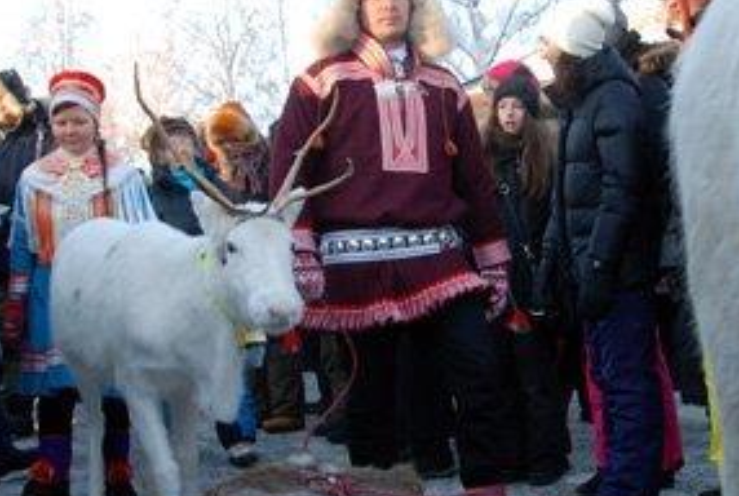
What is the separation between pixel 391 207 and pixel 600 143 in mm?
1045

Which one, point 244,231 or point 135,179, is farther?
point 135,179

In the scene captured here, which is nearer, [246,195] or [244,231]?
[244,231]

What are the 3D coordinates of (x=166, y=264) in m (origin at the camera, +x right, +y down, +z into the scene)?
(-0.78, 0.07, 4.65)

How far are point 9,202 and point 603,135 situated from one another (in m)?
4.71

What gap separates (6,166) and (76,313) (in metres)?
3.44

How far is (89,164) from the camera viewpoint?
5949 mm

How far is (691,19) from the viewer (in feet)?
14.1

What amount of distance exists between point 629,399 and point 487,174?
1122 millimetres

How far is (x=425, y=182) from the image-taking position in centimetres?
422

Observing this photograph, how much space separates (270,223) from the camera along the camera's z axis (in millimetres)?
4136

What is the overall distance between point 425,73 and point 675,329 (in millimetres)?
2046

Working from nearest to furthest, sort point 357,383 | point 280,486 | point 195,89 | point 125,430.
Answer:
point 280,486, point 357,383, point 125,430, point 195,89

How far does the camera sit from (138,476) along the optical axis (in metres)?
5.64

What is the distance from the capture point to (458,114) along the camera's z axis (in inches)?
173

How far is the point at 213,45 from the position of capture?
36415mm

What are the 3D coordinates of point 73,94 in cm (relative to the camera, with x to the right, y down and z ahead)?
(-139, -73, 582)

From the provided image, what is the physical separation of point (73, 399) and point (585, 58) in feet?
9.89

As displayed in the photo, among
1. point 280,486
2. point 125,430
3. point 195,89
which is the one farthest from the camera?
point 195,89

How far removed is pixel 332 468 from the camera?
12.6ft

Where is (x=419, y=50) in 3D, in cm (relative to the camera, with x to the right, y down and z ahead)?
(19, -73, 437)

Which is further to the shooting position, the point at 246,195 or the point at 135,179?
the point at 246,195

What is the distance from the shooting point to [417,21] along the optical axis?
439 centimetres
